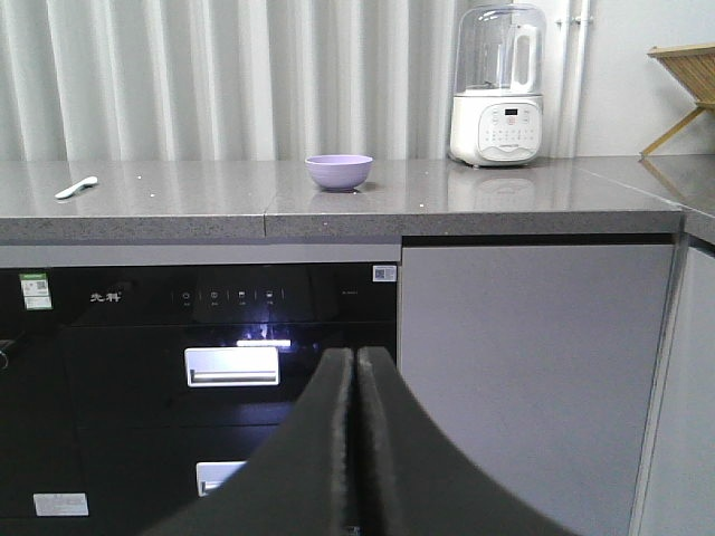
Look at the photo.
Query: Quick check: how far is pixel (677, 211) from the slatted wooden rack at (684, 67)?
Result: 613 millimetres.
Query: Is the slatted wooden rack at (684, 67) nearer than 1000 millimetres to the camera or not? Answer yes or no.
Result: No.
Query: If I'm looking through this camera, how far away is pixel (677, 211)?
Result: 897 millimetres.
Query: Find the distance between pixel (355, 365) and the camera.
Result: 106 millimetres.
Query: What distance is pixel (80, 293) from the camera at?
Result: 943 millimetres.
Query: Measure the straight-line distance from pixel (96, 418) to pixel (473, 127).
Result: 986 millimetres.
